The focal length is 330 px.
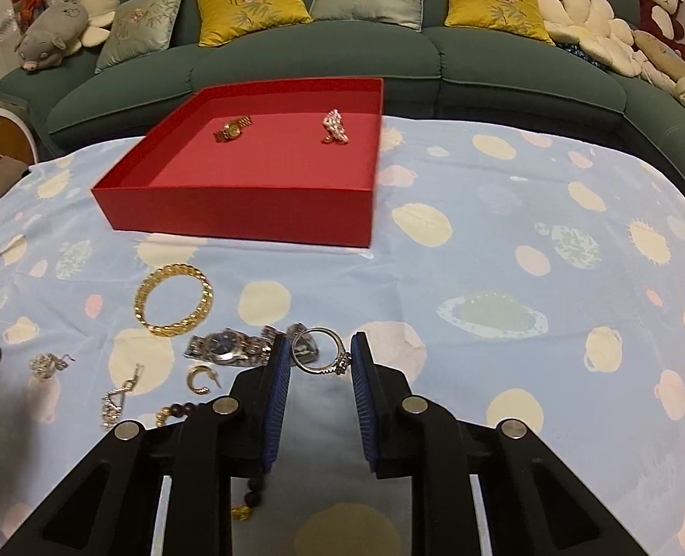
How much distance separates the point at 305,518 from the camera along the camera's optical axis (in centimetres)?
12.5

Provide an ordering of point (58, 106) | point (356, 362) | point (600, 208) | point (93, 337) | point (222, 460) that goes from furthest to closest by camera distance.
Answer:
1. point (58, 106)
2. point (600, 208)
3. point (93, 337)
4. point (356, 362)
5. point (222, 460)

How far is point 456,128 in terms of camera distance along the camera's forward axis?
349 mm

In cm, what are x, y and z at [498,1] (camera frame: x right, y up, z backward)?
(59.9, 98.5, -78.4)

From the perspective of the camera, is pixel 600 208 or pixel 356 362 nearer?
pixel 356 362

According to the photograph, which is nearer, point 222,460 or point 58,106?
point 222,460

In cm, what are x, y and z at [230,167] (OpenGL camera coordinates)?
(-11.3, 11.2, -31.0)

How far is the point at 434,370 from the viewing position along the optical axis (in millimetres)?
172

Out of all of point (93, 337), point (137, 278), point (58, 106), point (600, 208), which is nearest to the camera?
point (93, 337)

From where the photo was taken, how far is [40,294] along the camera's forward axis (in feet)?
0.681

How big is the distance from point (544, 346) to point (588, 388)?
0.138 feet

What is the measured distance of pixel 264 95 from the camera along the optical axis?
37.1 centimetres

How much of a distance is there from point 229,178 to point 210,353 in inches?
7.35

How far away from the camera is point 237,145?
1.123ft

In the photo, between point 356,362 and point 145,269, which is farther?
point 145,269

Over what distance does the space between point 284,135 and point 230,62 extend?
0.644 meters

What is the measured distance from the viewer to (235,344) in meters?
0.182

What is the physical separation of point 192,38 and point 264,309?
4.538 feet

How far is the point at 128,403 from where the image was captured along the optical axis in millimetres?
157

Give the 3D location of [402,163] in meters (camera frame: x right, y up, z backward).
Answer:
(0.058, 0.108, -0.298)

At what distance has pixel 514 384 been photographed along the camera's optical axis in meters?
0.162

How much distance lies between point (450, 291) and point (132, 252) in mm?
247

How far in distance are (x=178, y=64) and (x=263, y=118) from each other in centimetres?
72.6
